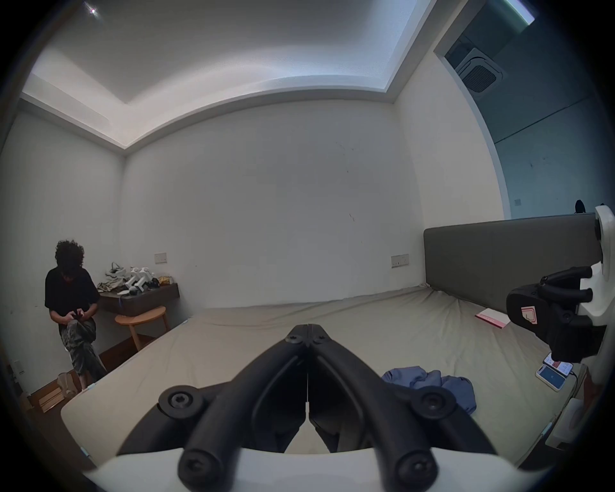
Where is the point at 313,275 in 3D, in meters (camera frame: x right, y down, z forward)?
(0.044, 0.226, 1.415)

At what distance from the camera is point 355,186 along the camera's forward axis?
1.410 meters

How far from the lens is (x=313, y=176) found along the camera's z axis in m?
1.403

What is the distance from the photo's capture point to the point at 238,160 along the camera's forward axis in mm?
1390

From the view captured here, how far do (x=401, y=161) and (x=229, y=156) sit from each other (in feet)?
5.080

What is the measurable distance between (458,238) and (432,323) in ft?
2.007

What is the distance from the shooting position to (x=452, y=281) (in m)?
1.032

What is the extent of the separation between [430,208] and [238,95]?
203.4 centimetres

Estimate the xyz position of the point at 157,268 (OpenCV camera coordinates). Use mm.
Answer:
(-1487, 215, 1394)

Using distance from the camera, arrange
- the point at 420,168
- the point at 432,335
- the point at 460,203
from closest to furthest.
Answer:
1. the point at 432,335
2. the point at 460,203
3. the point at 420,168

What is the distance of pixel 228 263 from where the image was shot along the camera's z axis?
1.404 m

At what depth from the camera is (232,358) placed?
692 millimetres

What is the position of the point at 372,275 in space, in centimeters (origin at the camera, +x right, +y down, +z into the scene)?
(52.6, 23.8, 142.0)

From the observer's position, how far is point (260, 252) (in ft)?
4.614

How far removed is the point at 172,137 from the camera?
1.366 metres

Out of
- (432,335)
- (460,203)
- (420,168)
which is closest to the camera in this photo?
(432,335)

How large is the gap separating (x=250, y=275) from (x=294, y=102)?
1.661 meters

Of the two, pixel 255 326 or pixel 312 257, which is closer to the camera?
pixel 255 326

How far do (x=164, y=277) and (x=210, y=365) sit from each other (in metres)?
1.150

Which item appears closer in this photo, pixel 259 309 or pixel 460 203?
pixel 460 203

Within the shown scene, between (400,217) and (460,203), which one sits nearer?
(460,203)

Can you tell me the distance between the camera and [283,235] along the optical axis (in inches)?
55.39

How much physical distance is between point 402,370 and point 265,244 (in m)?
1.220
